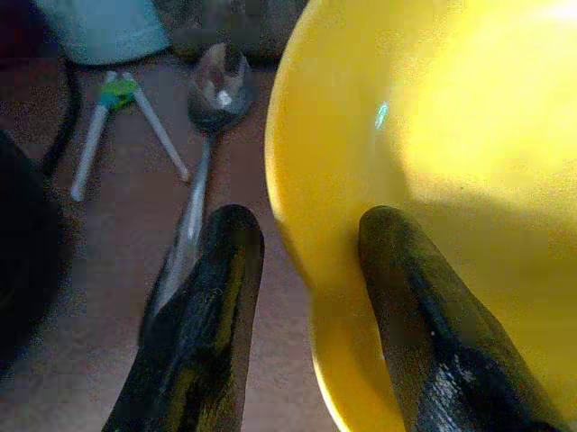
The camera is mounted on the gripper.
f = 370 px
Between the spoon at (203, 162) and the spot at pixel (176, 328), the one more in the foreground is the spot at pixel (176, 328).
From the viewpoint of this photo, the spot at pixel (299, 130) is 10 centimeters away.
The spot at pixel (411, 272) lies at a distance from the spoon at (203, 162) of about 14 centimeters.
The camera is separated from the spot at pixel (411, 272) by 7 centimeters.
